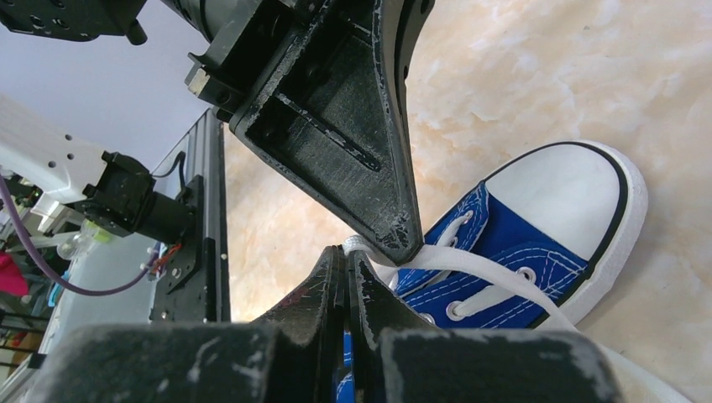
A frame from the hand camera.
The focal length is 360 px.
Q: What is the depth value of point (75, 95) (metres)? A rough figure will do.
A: About 0.66 metres from the camera.
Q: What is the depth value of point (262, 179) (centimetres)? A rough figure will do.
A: It's about 46 centimetres away.
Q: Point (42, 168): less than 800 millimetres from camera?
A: yes
